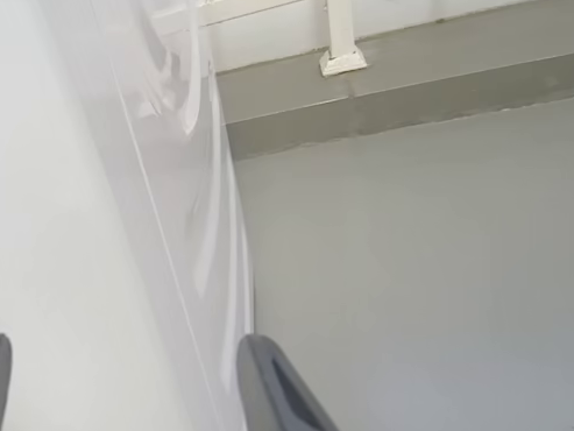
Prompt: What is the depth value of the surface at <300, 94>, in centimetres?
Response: 88.0

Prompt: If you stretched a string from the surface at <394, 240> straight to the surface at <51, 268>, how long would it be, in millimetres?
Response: 544

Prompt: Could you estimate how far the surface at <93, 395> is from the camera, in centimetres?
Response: 24.6

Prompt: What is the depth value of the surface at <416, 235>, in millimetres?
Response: 710

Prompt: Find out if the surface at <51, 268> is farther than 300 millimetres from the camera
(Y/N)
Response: N

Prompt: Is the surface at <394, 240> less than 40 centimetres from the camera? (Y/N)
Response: N

